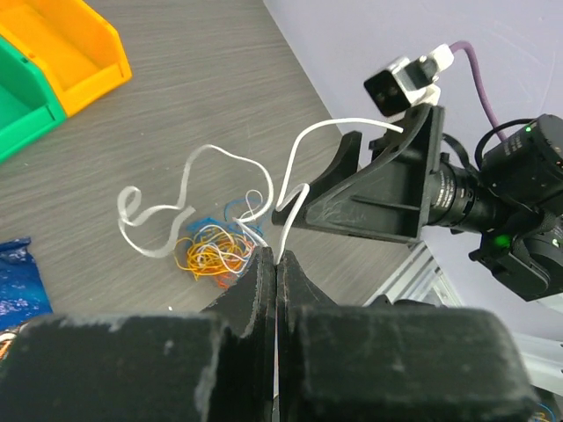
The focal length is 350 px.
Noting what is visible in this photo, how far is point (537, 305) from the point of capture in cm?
69.7

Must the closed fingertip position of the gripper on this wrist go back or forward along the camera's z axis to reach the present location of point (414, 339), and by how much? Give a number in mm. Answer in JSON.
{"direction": "back", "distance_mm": 117}

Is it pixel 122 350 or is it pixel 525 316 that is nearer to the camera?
pixel 122 350

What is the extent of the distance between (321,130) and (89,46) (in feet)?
1.472

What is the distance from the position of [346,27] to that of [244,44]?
0.219 m

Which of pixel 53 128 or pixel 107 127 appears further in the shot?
pixel 107 127

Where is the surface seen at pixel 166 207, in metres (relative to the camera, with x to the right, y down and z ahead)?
(-0.166, -0.008, 0.495)

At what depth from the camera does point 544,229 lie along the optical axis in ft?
0.875

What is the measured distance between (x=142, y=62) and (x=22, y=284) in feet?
1.240

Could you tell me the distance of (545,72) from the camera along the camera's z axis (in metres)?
0.538

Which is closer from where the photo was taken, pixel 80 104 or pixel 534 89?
pixel 80 104

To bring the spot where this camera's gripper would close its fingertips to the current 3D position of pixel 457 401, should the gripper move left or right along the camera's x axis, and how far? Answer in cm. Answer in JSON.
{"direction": "right", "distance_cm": 1.8}

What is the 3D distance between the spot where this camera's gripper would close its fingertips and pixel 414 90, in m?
0.176

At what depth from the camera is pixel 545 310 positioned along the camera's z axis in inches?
27.20

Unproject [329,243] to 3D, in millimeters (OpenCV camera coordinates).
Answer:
(89, 59, 652)

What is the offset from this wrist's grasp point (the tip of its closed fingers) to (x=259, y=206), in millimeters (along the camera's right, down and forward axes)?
(-36, -30, 442)

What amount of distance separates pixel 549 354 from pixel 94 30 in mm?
937

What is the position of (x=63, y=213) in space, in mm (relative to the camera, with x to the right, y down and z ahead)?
(-271, 1, 425)

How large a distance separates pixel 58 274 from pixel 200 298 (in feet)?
0.576

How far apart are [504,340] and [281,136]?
0.660 m

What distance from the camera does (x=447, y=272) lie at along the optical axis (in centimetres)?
80.9

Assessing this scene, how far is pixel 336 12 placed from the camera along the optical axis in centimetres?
72.5

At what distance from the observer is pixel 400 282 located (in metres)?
0.725

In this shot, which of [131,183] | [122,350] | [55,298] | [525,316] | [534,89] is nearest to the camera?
[122,350]

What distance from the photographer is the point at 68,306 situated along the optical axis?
0.396 meters

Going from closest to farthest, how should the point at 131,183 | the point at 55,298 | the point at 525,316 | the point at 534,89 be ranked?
the point at 55,298 → the point at 131,183 → the point at 534,89 → the point at 525,316

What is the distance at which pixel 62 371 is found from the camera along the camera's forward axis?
0.031 metres
